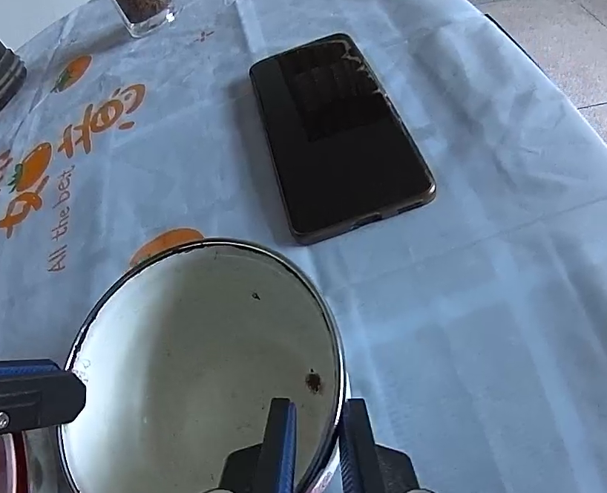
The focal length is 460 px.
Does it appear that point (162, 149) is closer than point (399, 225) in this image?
No

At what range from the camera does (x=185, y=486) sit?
0.149 m

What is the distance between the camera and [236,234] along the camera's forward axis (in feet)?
0.796

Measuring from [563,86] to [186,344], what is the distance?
1.568 metres

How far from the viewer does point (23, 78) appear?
502 mm

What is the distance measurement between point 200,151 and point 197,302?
0.148m

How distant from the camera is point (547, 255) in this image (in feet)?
0.608

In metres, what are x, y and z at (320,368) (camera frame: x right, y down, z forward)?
(0.006, 0.040, 0.145)

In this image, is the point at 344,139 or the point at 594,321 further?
the point at 344,139

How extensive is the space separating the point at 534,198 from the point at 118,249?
235mm

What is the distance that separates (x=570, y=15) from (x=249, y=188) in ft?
6.334

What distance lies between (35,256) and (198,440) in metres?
0.213

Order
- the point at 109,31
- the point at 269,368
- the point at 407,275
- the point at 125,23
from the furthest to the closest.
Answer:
the point at 109,31, the point at 125,23, the point at 407,275, the point at 269,368

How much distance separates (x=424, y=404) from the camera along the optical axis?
6.65 inches

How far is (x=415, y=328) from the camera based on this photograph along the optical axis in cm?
18.7

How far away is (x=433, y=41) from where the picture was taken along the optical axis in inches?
11.19

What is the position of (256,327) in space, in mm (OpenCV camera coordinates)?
(-17, 29, 165)

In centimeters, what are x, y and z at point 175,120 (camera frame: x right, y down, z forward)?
(-9.3, -9.3, 31.7)

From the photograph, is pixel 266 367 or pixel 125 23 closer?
pixel 266 367

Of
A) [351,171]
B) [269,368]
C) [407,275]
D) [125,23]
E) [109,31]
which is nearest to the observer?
[269,368]

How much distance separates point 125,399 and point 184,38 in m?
0.348

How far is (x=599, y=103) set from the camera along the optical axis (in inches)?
48.08

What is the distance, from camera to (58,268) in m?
0.274
